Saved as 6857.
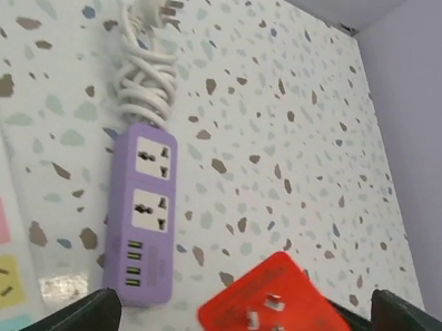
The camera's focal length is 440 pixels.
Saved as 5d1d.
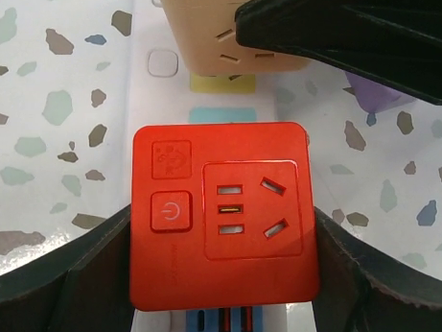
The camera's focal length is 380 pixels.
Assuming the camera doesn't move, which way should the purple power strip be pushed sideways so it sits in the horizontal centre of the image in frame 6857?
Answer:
right
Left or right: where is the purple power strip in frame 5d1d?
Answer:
right
